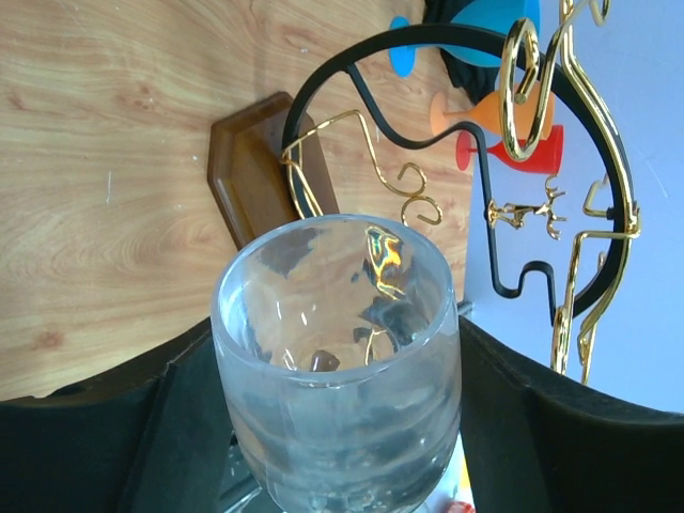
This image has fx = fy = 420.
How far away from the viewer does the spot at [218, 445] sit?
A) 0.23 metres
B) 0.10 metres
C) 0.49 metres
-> B) 0.10 metres
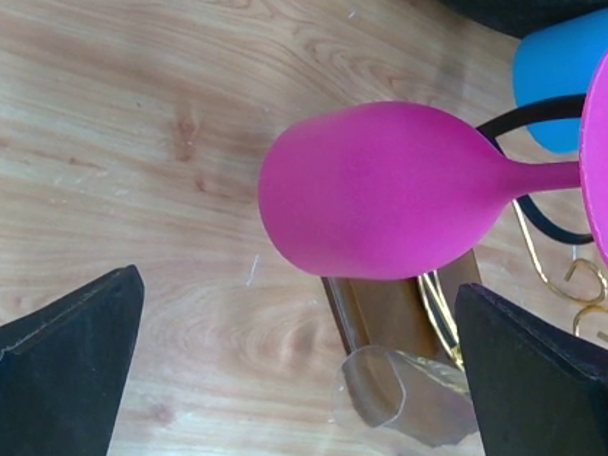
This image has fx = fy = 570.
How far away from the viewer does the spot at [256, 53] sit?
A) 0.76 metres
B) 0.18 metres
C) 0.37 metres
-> C) 0.37 metres
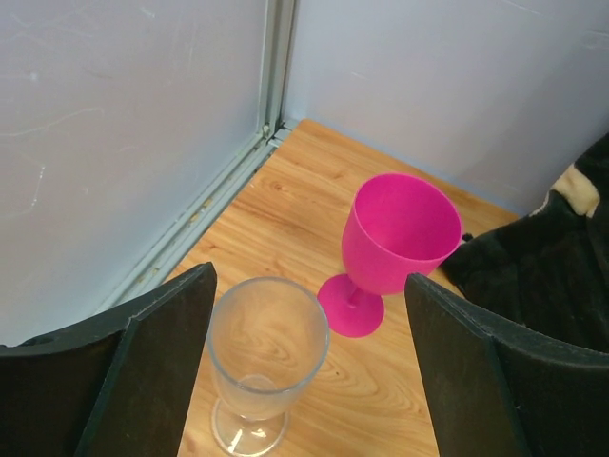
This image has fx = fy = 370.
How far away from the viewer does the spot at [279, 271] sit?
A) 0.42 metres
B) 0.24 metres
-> A) 0.42 metres
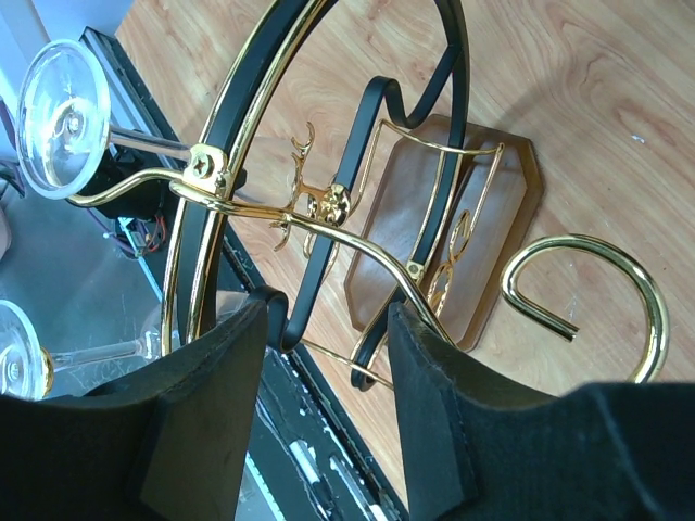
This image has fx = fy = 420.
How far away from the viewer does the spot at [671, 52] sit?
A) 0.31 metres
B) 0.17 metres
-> A) 0.31 metres
